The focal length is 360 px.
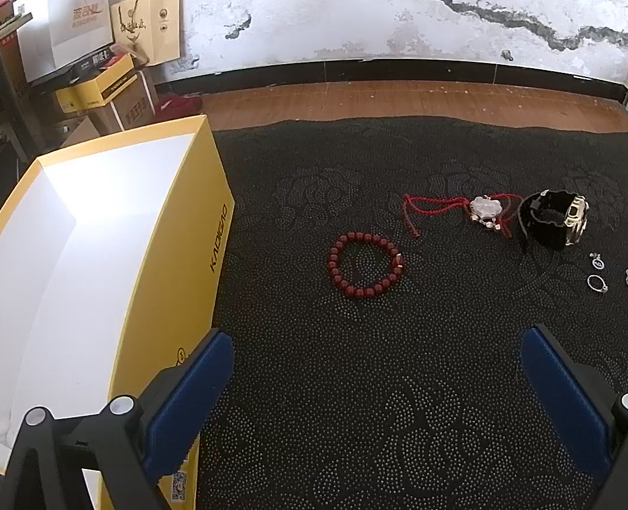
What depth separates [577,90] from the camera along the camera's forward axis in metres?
1.273

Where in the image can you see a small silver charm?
(597, 261)

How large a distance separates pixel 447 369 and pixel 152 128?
1.063ft

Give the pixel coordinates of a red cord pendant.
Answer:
[481, 210]

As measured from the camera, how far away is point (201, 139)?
0.910ft

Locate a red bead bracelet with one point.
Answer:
(366, 263)

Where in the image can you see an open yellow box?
[187, 258]

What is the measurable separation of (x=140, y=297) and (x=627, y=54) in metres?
2.113

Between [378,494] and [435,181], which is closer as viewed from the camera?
[378,494]

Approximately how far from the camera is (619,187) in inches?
12.46

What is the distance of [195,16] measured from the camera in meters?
1.275

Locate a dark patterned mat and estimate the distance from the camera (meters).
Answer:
(402, 421), 0.218 meters

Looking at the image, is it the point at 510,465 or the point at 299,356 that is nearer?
the point at 510,465

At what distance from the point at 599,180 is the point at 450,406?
344 millimetres

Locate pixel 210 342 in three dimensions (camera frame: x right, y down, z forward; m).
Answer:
(-0.033, 0.027, 0.106)

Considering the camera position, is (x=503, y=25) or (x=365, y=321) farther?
(x=503, y=25)

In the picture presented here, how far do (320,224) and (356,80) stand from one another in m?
1.372

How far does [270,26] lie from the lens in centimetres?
130.6

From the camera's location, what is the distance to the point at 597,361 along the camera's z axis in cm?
20.7

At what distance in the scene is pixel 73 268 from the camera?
34.3cm

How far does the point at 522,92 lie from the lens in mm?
1320

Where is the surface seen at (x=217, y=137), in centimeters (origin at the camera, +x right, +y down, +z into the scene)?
(-13.9, -15.9, 46.6)
